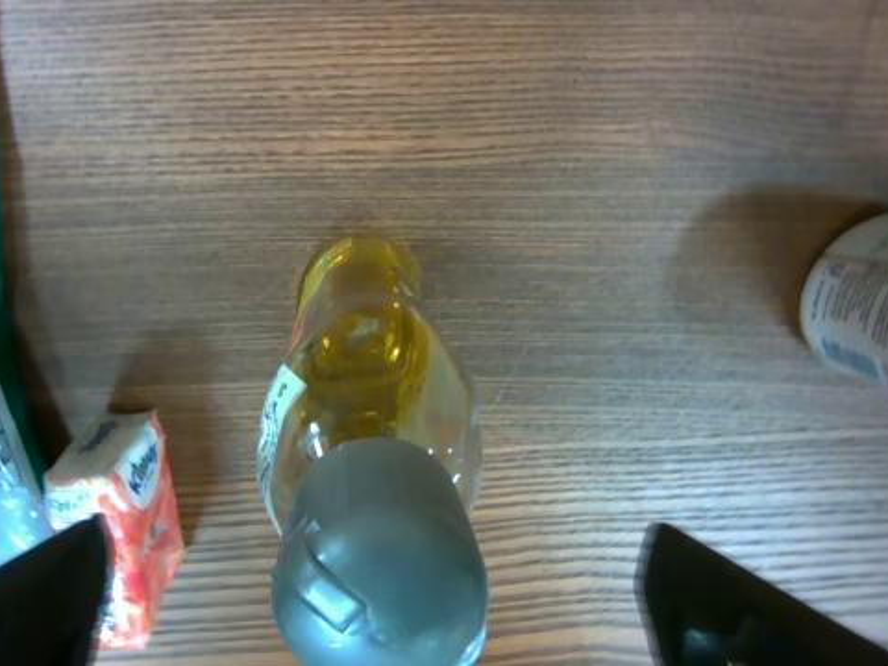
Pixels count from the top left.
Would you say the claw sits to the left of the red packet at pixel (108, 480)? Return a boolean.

false

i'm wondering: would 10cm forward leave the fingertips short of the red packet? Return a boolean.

false

